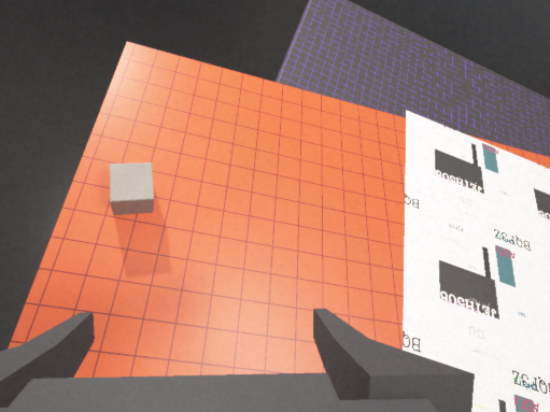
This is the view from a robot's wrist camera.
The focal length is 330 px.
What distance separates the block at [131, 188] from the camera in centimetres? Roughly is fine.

About 18cm.

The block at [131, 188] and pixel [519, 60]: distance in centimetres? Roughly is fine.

About 269cm.

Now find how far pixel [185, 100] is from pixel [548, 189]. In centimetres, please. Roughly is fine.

About 35cm.

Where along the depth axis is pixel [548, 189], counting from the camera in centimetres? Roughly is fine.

About 34cm.

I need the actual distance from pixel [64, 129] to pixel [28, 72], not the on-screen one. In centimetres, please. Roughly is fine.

About 27cm.

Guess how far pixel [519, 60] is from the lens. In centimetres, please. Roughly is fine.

About 217cm.

